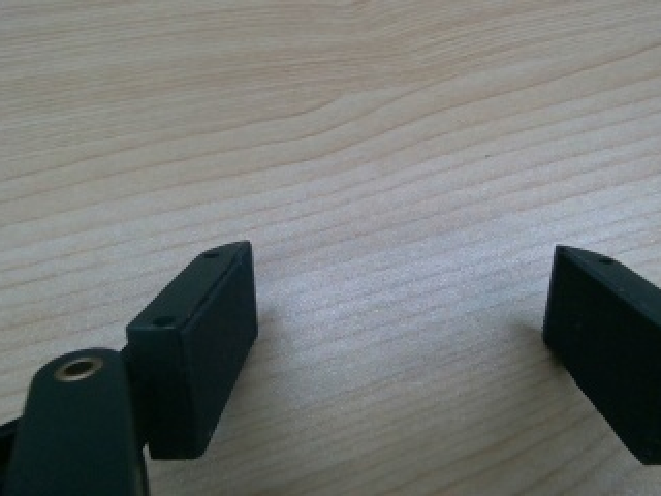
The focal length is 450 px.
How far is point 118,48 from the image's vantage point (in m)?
0.161

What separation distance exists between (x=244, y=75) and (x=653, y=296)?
0.134m

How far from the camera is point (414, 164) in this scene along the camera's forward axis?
0.439 feet

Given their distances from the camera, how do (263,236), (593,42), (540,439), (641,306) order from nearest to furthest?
(641,306)
(540,439)
(263,236)
(593,42)

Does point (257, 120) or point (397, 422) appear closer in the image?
point (397, 422)

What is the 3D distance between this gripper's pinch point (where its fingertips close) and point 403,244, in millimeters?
12

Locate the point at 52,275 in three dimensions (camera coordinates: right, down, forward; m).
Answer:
(-0.071, 0.007, 0.119)

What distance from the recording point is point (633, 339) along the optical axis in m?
0.067

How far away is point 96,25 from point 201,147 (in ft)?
0.244

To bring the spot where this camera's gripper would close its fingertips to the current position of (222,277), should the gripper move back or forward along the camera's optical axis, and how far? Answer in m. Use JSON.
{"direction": "back", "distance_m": 0.035}

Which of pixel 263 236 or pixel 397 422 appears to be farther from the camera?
pixel 263 236

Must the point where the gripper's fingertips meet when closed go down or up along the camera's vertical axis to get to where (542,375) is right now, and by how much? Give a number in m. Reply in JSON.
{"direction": "down", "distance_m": 0.024}

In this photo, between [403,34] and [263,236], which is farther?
[403,34]

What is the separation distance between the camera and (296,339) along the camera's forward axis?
0.359ft

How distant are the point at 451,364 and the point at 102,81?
0.467 ft

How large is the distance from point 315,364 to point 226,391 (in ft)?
0.106

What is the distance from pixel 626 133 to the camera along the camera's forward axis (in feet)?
0.451

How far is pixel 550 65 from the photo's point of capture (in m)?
0.152

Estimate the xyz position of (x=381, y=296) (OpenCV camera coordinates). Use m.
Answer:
(0.013, 0.012, 0.114)

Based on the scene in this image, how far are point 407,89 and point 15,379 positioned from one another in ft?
0.444

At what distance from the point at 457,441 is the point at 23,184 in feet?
0.446

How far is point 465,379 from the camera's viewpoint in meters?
0.103

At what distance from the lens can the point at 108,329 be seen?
0.368ft

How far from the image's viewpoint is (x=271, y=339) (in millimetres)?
110

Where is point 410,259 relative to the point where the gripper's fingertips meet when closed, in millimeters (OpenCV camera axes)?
(4, -3, 7)

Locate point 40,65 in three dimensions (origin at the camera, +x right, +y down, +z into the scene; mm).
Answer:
(-99, -63, 158)

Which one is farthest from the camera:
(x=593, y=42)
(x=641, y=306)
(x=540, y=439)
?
(x=593, y=42)
